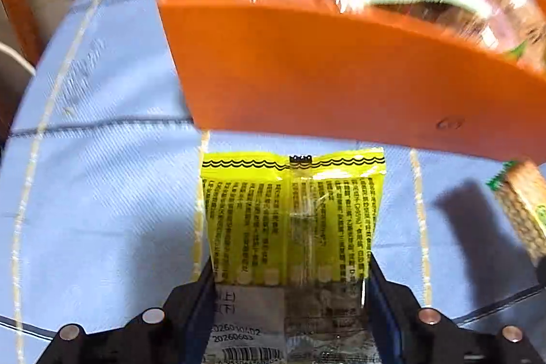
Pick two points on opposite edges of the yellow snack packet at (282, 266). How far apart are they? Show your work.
Real size ~ 5.7 cm
Edges: (214, 267), (368, 265)
Size in the image = sqrt((368 - 214)**2 + (267 - 265)**2) = 154 px
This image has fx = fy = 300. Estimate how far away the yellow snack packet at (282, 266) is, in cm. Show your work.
Distance = focal length * real size / size in the image = 300 * 5.7 / 154 = 11.1 cm
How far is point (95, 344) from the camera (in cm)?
6.4
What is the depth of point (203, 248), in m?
0.175
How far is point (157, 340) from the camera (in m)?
0.066
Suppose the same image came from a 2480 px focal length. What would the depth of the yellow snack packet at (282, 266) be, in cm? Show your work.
Distance = focal length * real size / size in the image = 2480 * 5.7 / 154 = 91.8 cm
